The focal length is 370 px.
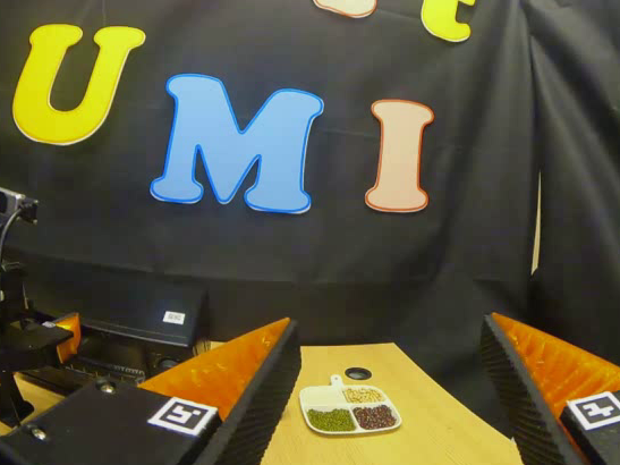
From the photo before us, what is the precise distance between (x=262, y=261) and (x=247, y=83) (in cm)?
41.8

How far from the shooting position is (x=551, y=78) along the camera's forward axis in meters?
0.691

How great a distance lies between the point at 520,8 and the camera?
0.732 metres

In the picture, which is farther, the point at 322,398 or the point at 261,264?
the point at 261,264

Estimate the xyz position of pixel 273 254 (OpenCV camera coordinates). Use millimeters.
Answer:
(-76, 54, 758)

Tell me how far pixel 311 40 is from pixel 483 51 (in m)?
0.459

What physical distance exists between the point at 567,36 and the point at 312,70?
0.674m

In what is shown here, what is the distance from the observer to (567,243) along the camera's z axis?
0.678 m

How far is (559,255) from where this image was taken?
2.299 ft

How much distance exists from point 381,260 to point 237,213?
328mm

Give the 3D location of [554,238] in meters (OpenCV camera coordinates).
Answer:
(0.564, 0.039, 0.712)

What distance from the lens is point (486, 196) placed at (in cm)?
78.0

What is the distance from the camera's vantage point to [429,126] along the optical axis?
754 mm

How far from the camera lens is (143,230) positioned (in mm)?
724

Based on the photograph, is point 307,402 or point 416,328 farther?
point 416,328

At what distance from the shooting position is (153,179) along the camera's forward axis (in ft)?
2.302

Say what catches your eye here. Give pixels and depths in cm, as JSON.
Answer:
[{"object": "dish", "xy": [349, 411], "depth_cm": 53.4}, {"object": "oven", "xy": [132, 316], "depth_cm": 48.4}]
